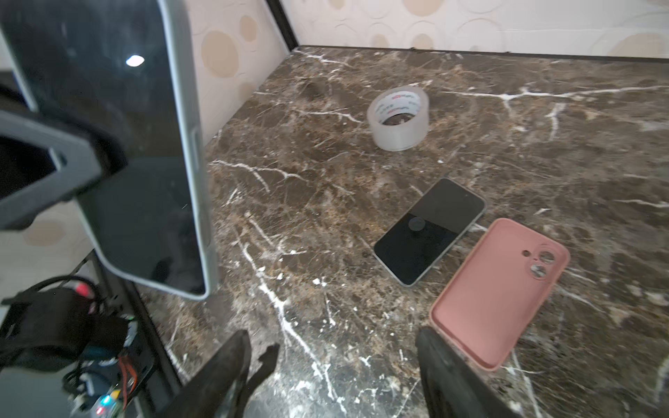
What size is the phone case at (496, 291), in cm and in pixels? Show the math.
Physical size ≈ 15.0 cm
Edge pixels: (458, 346), (538, 233)
Size in pixels = √((538 − 458)² + (346 − 233)²) = 138 px
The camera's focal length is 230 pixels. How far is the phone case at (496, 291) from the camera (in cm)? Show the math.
Distance = focal length × physical size / size in pixels = 230 × 15.0 / 138 = 25.0 cm
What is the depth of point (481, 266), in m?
0.27
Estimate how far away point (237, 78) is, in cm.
69.4
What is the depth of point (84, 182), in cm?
10.5
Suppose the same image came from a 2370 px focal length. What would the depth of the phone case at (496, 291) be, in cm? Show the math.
Distance = focal length × physical size / size in pixels = 2370 × 15.0 / 138 = 257.6 cm
